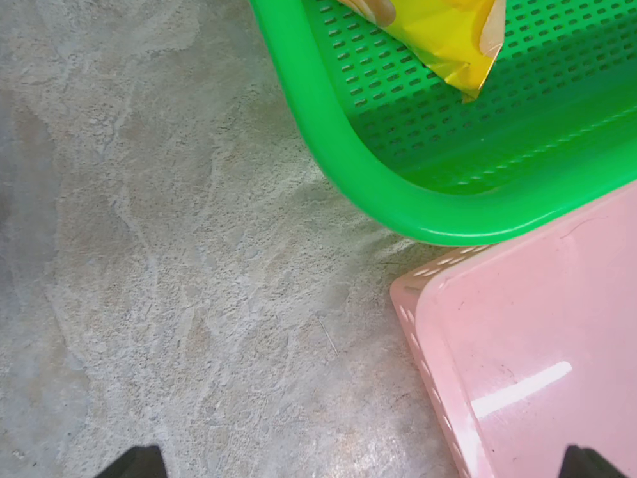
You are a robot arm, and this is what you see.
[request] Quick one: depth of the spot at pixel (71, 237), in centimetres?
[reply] 22.5 centimetres
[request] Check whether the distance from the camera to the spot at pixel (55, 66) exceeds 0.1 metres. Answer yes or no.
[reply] yes
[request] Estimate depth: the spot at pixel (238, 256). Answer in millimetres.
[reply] 233 millimetres
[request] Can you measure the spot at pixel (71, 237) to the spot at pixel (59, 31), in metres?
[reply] 0.096 metres
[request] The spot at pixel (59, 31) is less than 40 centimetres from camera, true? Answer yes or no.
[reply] yes
